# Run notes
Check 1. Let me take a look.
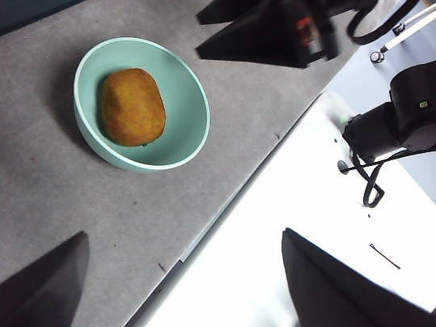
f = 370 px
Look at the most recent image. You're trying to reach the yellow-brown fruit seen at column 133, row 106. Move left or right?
Left
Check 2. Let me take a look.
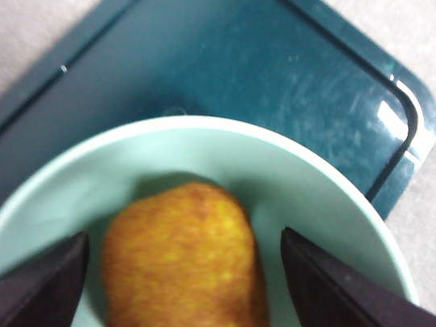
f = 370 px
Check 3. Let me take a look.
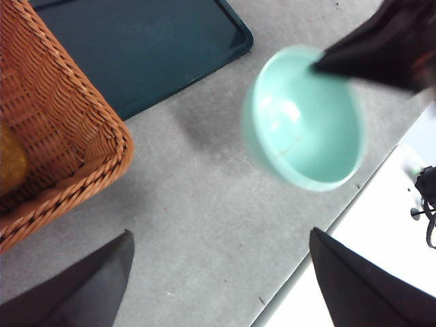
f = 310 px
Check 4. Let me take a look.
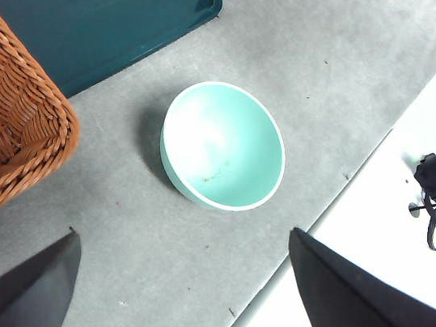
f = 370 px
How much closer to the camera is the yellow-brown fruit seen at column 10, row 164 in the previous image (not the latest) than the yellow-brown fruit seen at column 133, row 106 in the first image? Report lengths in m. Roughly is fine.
0.07m
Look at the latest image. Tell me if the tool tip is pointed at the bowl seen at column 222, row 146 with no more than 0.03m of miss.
Nope
